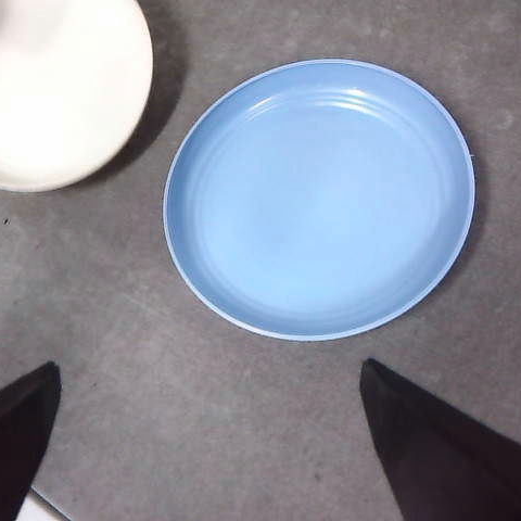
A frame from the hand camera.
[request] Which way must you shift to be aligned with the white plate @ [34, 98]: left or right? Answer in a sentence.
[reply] Compared with the jaws, the white plate @ [34, 98] is off to the left.
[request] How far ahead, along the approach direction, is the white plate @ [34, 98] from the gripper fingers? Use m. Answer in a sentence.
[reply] The gripper's remaining advance to be level with the white plate @ [34, 98] is 0.342 m.
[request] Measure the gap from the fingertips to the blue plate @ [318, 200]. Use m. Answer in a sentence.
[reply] From the fingertips, the distance to the blue plate @ [318, 200] comes to 0.239 m.
